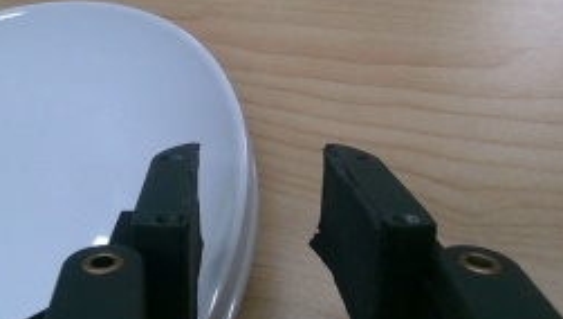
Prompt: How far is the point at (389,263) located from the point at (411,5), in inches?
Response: 6.3

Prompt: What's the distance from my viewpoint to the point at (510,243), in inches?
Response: 5.4

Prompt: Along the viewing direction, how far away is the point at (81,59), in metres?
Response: 0.187

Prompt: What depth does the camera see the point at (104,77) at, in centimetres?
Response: 18.3

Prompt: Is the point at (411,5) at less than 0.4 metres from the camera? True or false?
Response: True

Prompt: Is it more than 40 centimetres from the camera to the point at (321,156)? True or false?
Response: False

